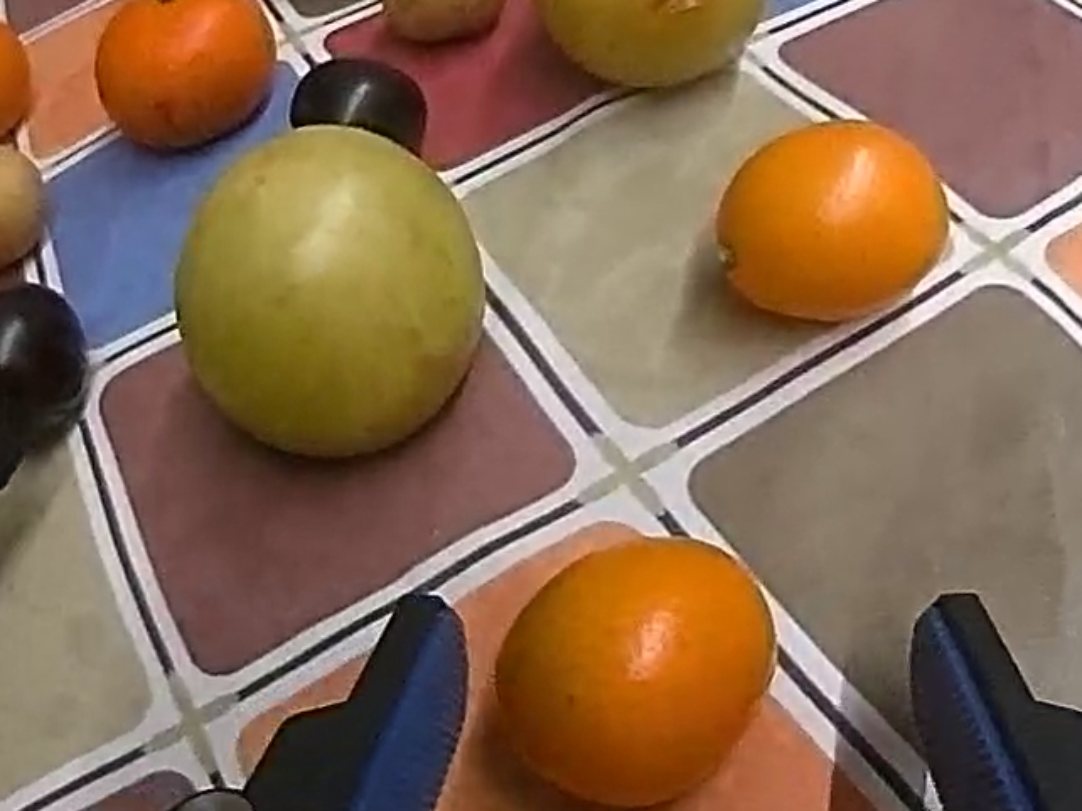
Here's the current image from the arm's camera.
Query: Which one, the orange at (631, 671) or the green fruit at (331, 277), is not the rightmost of the two?
Result: the green fruit
Query: If you nudge a selection box from the green fruit at (331, 277) to the orange at (631, 671) on this image using arrow keys, do you press right or left?
Result: right
Query: Suppose the gripper picks items starting from the bottom of the frame and working up. Which of the orange at (631, 671) or the green fruit at (331, 277) does it pick second?
Result: the green fruit
